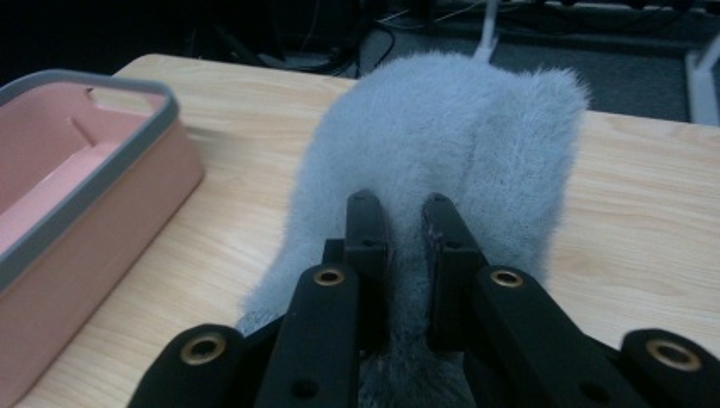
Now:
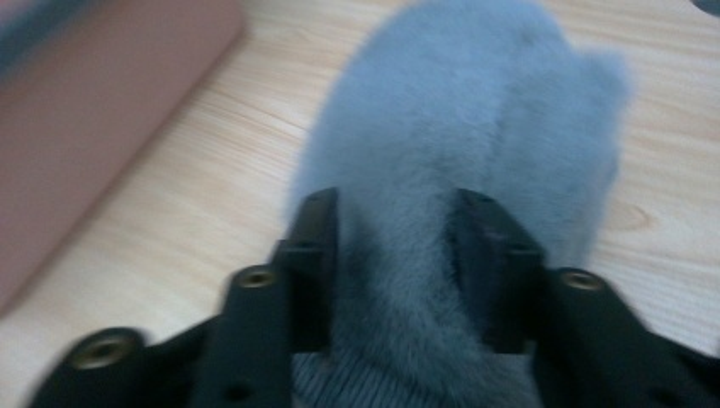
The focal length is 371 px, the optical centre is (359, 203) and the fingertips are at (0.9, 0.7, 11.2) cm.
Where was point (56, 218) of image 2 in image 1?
[65, 326]
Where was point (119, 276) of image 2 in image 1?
[109, 365]
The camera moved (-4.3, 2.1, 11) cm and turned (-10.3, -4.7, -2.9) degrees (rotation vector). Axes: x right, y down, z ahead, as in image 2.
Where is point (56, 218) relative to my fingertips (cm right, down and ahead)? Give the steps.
In image 1: (65, 326)
Lens distortion: small
Corrected for the turn = (65, 326) rotated by (10.3, 4.7, 2.9) degrees = (117, 238)
Disparity in x = 117 - 56 = 61 px
Pixels from centre = 117 - 359 = -242 px
Depth = (focal length * move right - pixels from centre * move ahead) / disparity = (371 * (-4.3) - (-242) * 11) / 61 = (-1595.3 - (-2662)) / 61 = 1066.7 / 61 = 17.5 cm
Right of the camera: about -14.5 cm
Down from the camera: about 0.7 cm
From the fingertips = (right, down, depth) - fingertips = (-14.5, 0.7, 17.5) - (0.9, 0.7, 11.2) = (-15.4, 0.0, 6.3) cm
Would the fingertips close on that exact spot? no
